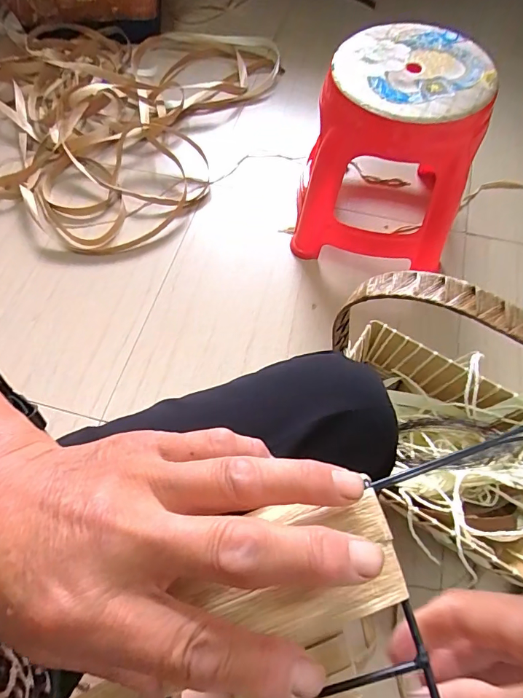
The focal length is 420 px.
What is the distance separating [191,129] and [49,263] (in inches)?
20.75

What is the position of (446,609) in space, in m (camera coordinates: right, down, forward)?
(0.088, 0.123, 0.197)

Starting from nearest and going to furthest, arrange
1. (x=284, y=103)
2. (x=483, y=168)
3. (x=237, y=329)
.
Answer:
(x=237, y=329)
(x=284, y=103)
(x=483, y=168)

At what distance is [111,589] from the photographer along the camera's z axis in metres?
0.136

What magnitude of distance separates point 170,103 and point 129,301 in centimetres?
60.7

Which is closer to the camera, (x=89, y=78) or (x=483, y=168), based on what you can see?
(x=89, y=78)

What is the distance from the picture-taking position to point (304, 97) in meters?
1.212

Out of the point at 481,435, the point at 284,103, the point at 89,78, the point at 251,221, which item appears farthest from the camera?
the point at 284,103

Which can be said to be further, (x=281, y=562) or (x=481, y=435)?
(x=481, y=435)

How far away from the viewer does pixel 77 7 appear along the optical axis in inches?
46.05

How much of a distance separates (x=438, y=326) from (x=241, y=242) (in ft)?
1.499

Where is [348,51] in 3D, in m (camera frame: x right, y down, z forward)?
(0.147, -0.503, 0.704)

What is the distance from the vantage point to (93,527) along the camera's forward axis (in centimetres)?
14.1

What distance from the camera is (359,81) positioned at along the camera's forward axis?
2.185 feet

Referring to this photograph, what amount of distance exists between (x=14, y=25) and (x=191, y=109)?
0.668m

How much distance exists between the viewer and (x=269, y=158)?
104.6 cm

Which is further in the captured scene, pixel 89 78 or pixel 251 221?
pixel 89 78

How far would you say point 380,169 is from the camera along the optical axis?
1.028 metres

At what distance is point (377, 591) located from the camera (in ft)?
0.542

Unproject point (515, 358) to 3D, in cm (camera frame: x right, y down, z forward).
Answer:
(49.7, 1.8, 81.6)

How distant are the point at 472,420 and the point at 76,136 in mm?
1082

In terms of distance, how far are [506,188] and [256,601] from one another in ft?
3.643

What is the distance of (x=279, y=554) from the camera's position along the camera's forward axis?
5.49 inches
